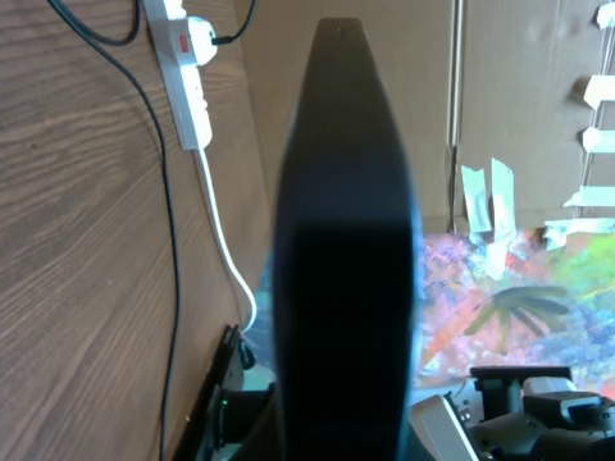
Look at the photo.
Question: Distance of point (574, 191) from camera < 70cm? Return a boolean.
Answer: false

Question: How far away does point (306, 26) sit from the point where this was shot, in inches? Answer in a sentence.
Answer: Point (306, 26) has a depth from the camera of 32.6in.

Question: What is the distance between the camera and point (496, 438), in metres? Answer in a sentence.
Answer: Seen from the camera, point (496, 438) lies at a depth of 0.263m.

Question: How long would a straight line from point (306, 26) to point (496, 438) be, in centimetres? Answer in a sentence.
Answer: The straight-line distance between point (306, 26) and point (496, 438) is 79.5cm.

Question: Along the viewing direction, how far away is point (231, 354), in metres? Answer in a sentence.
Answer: The range from the camera to point (231, 354) is 0.621m.

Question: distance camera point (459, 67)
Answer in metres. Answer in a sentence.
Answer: The depth of point (459, 67) is 0.837m.

